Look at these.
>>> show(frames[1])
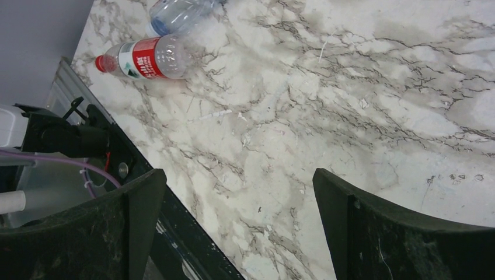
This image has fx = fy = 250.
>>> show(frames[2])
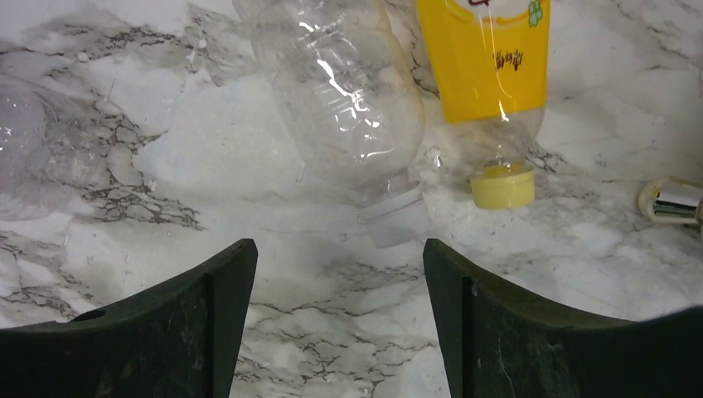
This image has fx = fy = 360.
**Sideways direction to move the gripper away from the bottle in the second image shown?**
right

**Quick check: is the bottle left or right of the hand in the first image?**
left

